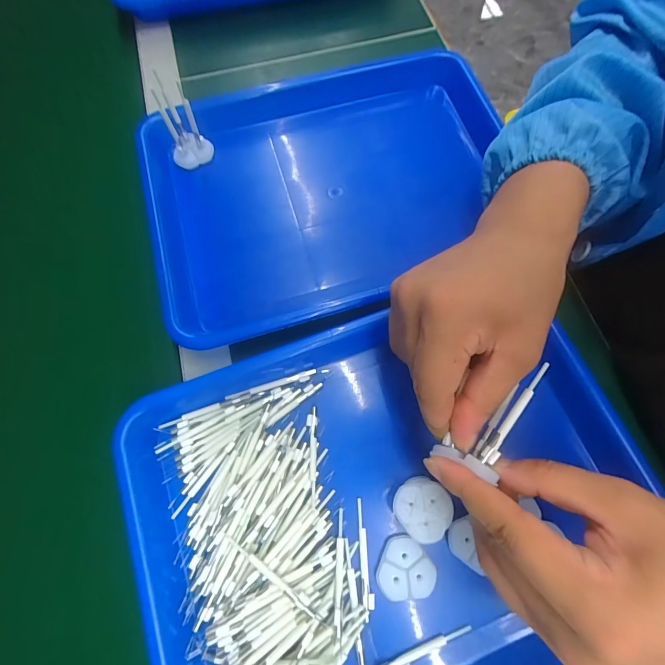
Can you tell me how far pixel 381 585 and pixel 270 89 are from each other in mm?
430

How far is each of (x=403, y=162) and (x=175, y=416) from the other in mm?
310

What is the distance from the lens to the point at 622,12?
252 millimetres

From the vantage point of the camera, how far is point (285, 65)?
0.422m

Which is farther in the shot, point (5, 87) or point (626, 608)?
point (5, 87)

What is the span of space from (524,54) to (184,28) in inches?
60.73

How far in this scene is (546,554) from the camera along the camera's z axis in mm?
158

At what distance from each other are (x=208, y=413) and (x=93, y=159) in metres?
0.803

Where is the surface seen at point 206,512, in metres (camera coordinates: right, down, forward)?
(-0.086, 0.123, 0.254)

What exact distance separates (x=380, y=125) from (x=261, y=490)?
36.0 cm

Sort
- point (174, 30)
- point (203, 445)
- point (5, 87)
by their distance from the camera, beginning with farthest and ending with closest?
1. point (5, 87)
2. point (174, 30)
3. point (203, 445)

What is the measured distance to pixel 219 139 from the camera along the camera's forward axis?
1.199ft

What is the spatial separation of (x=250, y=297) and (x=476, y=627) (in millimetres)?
288

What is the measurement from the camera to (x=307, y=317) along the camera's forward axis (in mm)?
287

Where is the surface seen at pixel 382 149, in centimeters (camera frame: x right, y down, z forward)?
(5.0, -18.2, 36.9)

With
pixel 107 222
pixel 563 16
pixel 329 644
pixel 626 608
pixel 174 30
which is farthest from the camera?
pixel 563 16

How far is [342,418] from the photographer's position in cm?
28.3

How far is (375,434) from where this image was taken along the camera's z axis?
0.921 feet

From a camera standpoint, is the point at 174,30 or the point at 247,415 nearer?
the point at 247,415

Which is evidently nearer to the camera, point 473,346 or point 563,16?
point 473,346

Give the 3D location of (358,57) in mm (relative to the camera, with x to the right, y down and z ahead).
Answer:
(31, -324, 437)

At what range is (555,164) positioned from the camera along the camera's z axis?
0.228 m

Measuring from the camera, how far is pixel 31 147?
742mm
